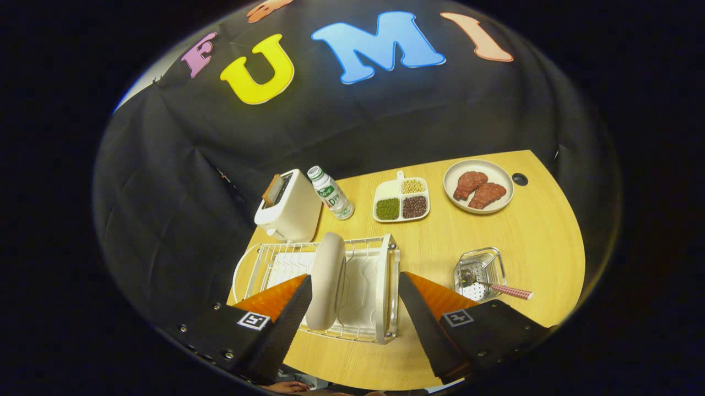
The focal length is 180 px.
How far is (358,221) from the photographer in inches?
20.25

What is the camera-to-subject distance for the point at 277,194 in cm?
47.2

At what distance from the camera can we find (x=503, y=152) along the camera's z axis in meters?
0.51

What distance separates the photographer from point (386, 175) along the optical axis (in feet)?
2.06

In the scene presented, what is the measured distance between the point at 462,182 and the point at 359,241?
0.34m

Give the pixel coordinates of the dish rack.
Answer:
(383, 286)

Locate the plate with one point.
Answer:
(326,280)

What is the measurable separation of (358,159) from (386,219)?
323 mm

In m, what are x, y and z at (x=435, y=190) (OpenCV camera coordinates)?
(0.228, -0.049, 0.493)

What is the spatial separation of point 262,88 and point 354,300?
0.77m

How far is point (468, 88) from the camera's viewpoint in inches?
14.41

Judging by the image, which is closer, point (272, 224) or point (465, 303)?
point (465, 303)

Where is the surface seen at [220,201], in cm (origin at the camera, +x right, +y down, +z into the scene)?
(-75.0, -2.6, 77.5)

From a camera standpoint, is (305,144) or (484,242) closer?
(484,242)

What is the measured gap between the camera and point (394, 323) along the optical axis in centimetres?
26.6

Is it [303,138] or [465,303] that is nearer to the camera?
[465,303]

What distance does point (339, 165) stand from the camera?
2.278ft

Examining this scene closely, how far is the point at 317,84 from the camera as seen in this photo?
0.43m

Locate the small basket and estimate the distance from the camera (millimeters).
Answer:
(480,270), 272 millimeters

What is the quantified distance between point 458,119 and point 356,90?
13.84 inches
